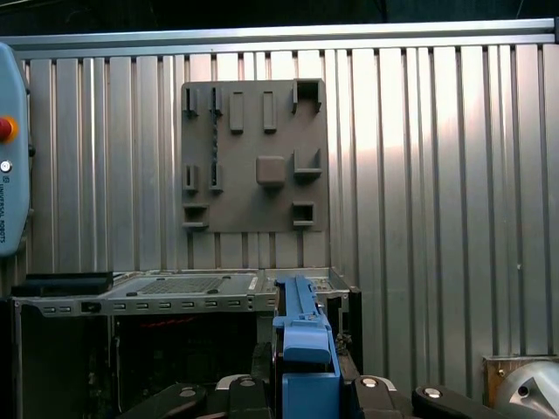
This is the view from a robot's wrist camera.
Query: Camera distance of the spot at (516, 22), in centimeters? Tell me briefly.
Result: The spot at (516, 22) has a depth from the camera of 49.8 centimeters.
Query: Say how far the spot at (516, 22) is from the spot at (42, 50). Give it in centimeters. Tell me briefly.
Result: A string stretched from the spot at (516, 22) to the spot at (42, 50) would measure 69.9 centimeters.
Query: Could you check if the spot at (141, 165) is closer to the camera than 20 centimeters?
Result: No
